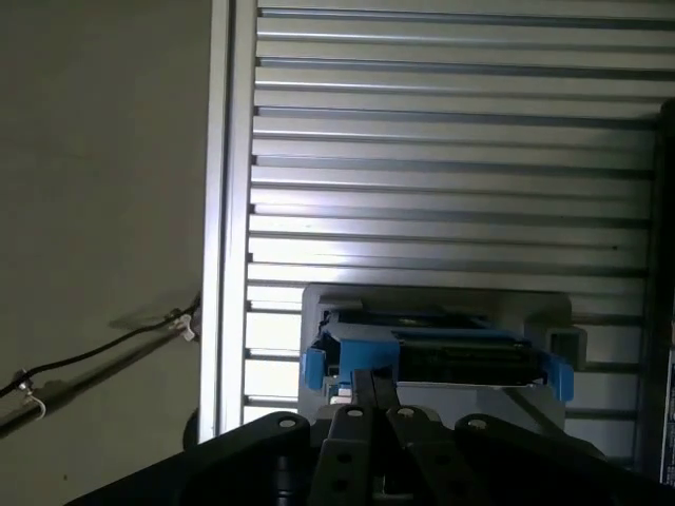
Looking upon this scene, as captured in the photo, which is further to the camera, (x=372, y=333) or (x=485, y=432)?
(x=372, y=333)

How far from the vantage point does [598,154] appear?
0.339 metres

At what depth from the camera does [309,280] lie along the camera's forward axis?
1.130 feet

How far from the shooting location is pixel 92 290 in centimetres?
115.4

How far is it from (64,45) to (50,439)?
1.109 meters

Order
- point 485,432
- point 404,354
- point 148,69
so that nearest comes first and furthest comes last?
point 485,432 → point 404,354 → point 148,69

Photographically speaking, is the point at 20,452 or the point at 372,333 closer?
the point at 372,333

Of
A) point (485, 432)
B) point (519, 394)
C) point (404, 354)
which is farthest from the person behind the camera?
point (519, 394)

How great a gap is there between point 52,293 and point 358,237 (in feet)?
3.797

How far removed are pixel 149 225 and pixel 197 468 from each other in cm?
117.0

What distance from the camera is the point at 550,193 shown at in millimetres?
339

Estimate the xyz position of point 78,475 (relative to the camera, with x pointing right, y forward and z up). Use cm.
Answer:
(-73.3, 117.0, -61.6)

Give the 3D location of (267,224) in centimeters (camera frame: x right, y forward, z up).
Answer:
(-5.7, 34.6, 2.9)

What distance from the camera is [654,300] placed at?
0.333 m

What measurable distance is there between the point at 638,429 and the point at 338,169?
0.326 metres

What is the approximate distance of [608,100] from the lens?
338mm

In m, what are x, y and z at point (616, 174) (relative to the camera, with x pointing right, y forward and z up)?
(0.229, 0.339, 0.069)

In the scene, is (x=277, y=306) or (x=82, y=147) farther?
(x=82, y=147)

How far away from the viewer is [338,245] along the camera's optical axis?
343 millimetres

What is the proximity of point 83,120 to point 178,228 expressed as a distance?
406 mm

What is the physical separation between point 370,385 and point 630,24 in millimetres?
378

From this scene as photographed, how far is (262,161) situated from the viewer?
34.8 centimetres

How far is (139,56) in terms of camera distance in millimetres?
1146
